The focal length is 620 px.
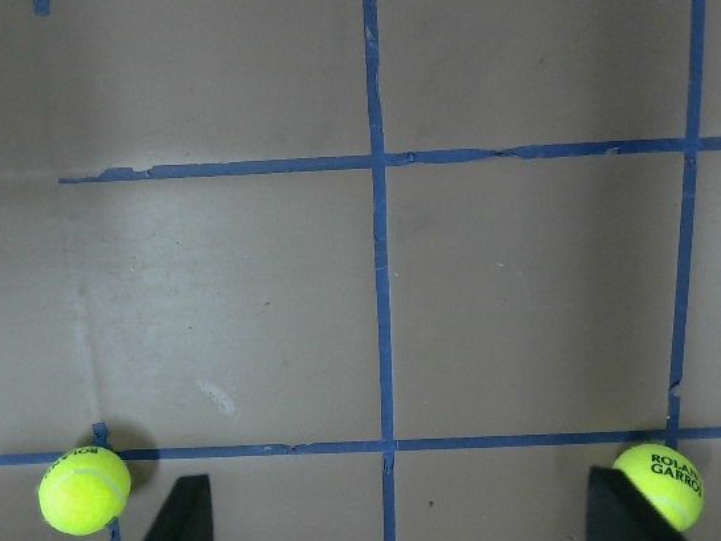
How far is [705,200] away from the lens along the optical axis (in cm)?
47.8

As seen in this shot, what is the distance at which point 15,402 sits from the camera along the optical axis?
0.518m

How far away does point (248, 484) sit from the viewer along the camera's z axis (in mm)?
534

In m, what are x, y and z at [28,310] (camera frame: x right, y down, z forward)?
(-0.271, 0.033, 0.500)

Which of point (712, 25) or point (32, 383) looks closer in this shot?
point (712, 25)

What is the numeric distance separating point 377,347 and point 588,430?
0.191 meters

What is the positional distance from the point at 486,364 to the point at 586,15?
0.276m

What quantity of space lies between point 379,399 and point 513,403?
4.38 inches

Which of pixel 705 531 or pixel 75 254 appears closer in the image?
pixel 75 254

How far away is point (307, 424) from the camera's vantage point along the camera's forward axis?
0.521m

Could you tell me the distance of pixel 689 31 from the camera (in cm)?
45.1

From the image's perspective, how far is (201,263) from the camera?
49.1 centimetres

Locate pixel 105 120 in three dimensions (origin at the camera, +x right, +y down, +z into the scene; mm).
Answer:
(-194, -114, 466)

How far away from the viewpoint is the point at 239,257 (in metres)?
0.490

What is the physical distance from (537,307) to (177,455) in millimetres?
326

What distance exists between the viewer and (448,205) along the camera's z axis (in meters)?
0.480

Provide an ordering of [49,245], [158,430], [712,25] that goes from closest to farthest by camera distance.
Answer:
1. [712,25]
2. [49,245]
3. [158,430]

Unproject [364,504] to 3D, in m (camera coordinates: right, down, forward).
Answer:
(0.003, 0.203, 0.538)

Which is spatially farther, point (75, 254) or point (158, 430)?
point (158, 430)

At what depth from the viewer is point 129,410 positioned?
1.703 feet

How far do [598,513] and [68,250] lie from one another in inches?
17.99

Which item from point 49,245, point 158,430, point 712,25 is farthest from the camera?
point 158,430

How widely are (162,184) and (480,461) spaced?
347 mm
